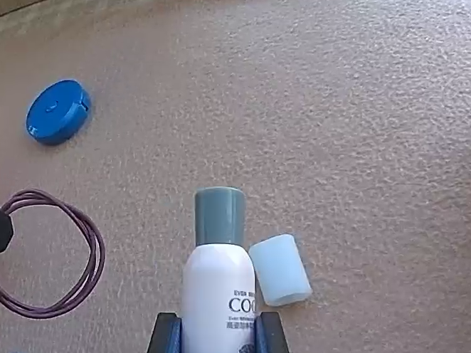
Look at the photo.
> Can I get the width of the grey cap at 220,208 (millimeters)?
15 millimeters
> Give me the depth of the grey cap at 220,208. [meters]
0.126 meters
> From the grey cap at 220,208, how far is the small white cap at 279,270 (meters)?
0.075 meters
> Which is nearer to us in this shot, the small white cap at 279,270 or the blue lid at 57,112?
The small white cap
